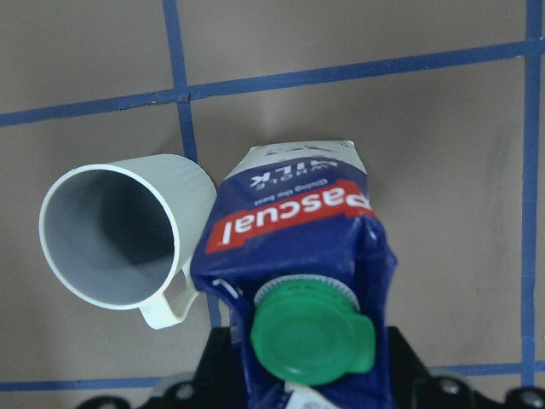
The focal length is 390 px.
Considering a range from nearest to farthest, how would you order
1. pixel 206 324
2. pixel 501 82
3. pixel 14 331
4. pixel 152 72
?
pixel 501 82
pixel 152 72
pixel 206 324
pixel 14 331

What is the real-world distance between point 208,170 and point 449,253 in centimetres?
19.0

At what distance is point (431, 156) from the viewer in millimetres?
278

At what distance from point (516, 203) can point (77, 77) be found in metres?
0.333

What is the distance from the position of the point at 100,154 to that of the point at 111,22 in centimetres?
9.7

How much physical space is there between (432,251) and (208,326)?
18.9cm

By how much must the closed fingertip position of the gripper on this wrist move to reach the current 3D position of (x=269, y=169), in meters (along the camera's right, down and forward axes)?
(-0.015, -0.075, 0.026)

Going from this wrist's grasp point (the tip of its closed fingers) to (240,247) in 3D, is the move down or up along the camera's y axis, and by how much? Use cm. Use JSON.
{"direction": "up", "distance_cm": 4.5}

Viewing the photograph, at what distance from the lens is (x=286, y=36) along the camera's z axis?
271 millimetres

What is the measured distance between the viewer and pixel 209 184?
0.290m

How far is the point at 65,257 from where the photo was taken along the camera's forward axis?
0.230 metres

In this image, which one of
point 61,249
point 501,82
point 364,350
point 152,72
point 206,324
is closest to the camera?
point 364,350

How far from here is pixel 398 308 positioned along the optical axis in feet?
1.004

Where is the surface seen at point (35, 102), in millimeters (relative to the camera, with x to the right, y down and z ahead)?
(-186, -76, 302)

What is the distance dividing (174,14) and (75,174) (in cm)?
13.9

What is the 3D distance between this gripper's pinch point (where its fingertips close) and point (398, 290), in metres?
0.165

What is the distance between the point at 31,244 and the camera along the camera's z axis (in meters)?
0.330

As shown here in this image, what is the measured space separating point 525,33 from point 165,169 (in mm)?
247

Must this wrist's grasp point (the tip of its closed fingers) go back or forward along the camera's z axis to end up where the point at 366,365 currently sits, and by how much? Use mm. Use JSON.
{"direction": "back", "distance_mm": 45}

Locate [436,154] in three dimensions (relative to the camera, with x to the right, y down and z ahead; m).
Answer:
(0.112, -0.033, 0.277)

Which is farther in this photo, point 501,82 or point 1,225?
point 1,225

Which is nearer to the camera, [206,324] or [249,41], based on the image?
[249,41]

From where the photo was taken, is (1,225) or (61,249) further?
(1,225)

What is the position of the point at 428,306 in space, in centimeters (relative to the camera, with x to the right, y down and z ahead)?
(11.6, 8.0, 30.3)

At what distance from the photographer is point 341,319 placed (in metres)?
0.112

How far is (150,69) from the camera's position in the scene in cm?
28.6

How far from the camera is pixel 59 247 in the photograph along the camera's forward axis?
0.227 metres
